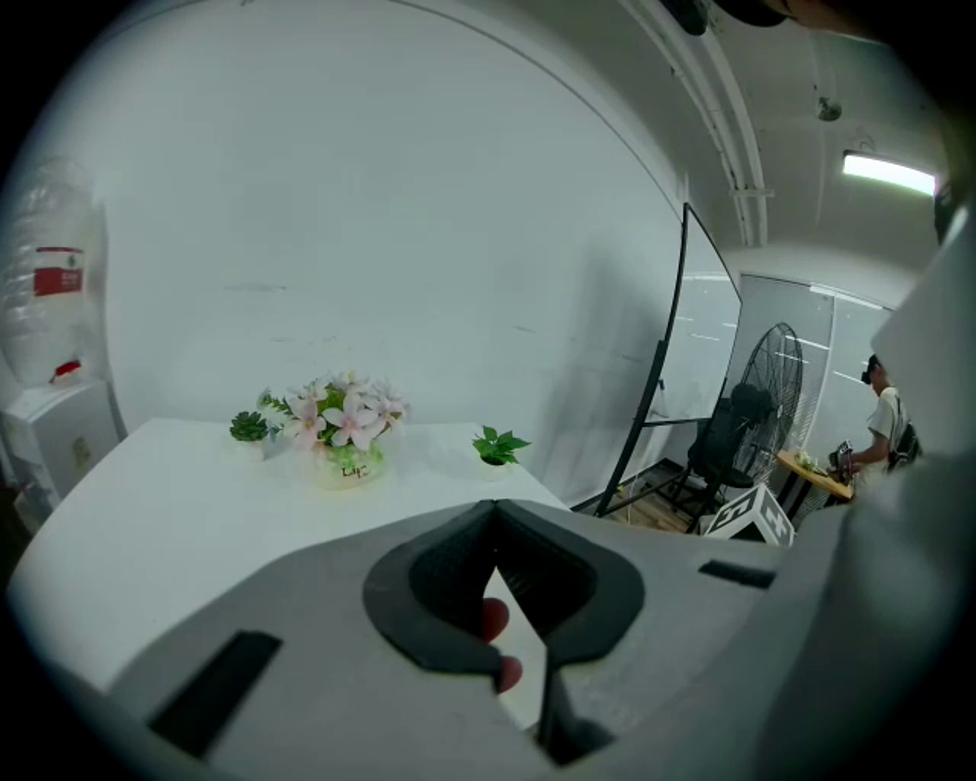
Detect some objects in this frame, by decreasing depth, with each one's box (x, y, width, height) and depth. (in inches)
small green potted plant: [473, 426, 58, 53]; 16.6 in
glass vase: [313, 441, 73, 49]; 12.4 in

